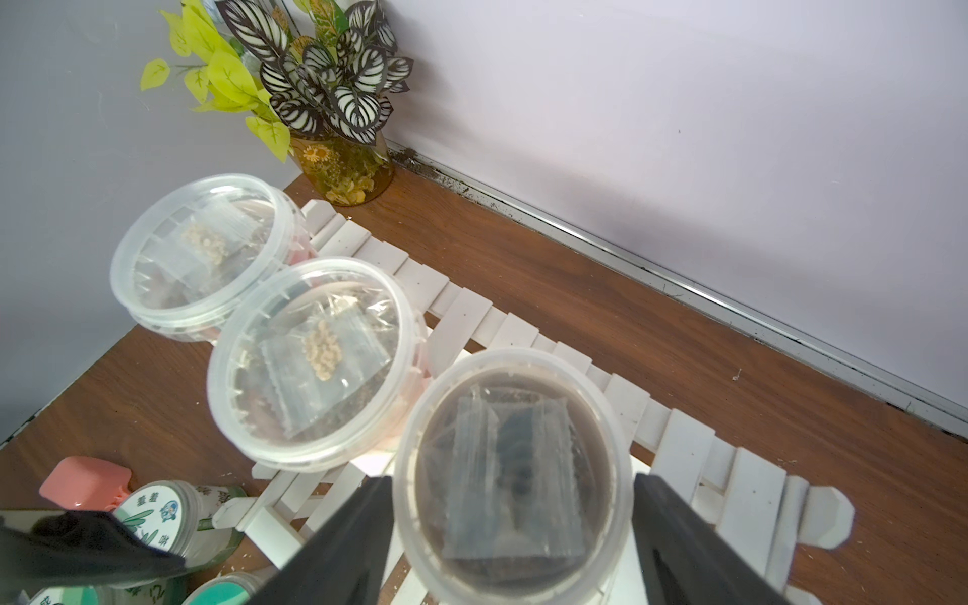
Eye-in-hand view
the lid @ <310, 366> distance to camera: 115 mm.
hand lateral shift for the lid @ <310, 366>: 70 mm to the left.
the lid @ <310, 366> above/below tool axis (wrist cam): 19 mm up.
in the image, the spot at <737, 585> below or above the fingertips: Below.
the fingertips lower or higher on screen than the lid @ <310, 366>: Lower.
